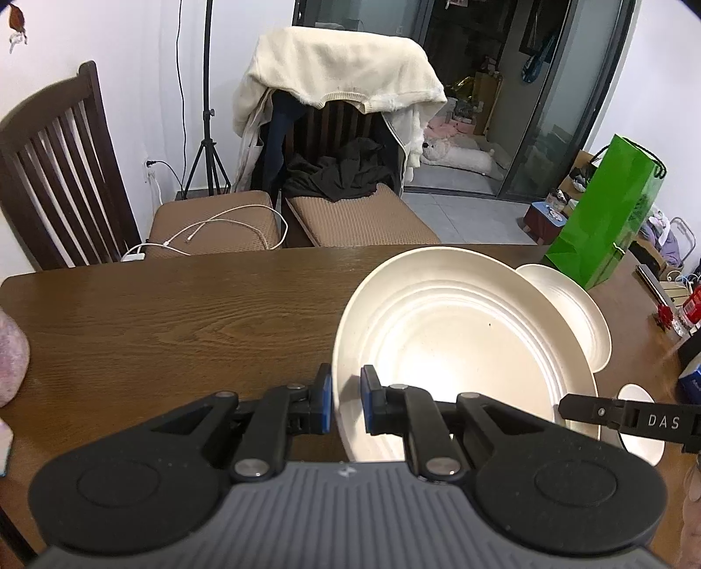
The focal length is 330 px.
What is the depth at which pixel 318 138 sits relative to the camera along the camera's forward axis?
3.283 feet

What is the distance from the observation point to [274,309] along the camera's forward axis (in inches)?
13.99

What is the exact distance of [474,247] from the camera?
0.50 m

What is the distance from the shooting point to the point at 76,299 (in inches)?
12.09

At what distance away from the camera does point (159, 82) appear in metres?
1.00

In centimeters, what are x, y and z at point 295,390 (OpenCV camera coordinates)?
(-1.8, 3.3, 10.4)

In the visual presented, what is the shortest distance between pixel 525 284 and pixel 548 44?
11.820 ft

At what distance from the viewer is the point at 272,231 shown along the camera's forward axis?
32.78 inches

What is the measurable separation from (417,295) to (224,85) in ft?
4.54

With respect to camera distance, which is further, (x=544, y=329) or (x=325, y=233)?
(x=325, y=233)

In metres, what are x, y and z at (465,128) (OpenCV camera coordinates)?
(1.301, -1.828, 3.157)

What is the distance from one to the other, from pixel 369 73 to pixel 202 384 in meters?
0.98

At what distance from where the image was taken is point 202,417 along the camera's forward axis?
82 millimetres

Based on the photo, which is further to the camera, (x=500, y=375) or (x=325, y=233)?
(x=325, y=233)

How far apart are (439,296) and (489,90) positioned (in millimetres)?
3880

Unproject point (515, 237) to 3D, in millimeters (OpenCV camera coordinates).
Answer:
(1114, -365, 1976)

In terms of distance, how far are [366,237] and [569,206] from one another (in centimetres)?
182.9

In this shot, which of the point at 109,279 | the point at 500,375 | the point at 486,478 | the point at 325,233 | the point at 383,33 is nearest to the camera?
the point at 486,478

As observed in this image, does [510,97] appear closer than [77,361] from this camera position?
No

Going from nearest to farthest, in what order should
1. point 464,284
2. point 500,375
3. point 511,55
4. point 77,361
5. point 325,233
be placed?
point 500,375
point 464,284
point 77,361
point 325,233
point 511,55

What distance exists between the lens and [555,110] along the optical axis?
178.1 cm

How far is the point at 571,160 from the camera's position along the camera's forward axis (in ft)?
6.76

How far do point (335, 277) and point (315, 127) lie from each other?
0.77 m
